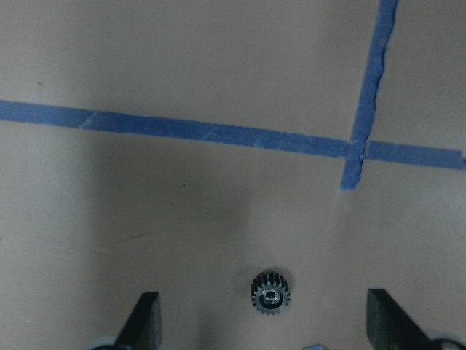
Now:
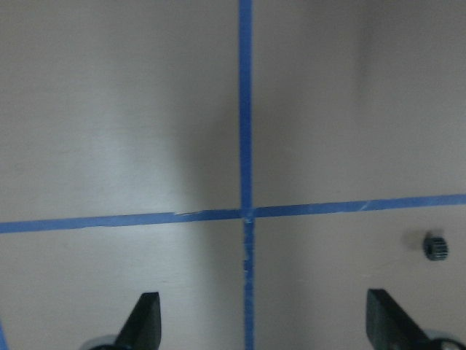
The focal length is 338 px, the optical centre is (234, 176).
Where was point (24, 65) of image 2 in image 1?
out of view
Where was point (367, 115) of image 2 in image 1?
out of view
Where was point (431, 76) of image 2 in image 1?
out of view
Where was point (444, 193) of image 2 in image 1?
[333, 132]
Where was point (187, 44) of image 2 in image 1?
out of view
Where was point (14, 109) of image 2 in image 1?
out of view
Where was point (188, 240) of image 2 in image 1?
out of view
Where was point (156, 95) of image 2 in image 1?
out of view
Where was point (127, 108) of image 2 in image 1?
out of view
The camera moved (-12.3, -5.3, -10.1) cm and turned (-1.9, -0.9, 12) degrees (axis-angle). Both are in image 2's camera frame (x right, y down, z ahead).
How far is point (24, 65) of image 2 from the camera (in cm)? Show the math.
Match in image 1: out of view, so can't triangulate
Depth by eye ≈ 23.2 cm
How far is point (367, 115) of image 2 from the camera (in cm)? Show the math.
Match in image 1: out of view, so can't triangulate
Depth by eye ≈ 25.2 cm
